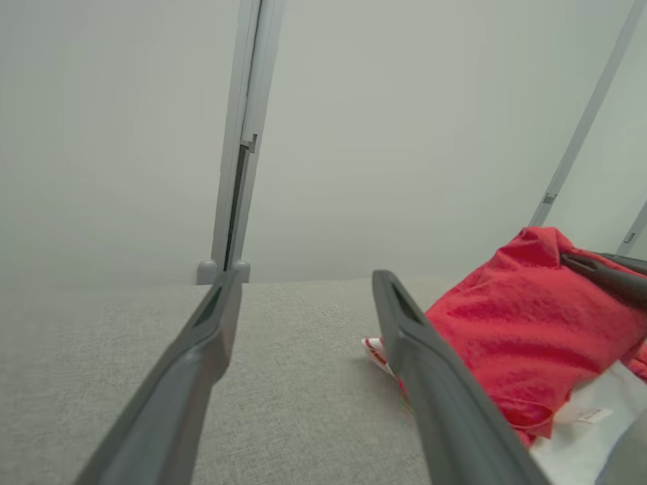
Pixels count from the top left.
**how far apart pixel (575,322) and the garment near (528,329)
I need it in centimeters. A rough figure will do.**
4 cm.

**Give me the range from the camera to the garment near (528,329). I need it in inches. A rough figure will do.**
10 in.

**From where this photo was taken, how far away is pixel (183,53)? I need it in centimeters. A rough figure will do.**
52 cm.

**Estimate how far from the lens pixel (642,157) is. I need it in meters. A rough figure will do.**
1.09 m.

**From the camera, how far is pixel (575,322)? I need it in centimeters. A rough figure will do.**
26 cm.

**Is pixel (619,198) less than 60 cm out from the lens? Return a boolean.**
False

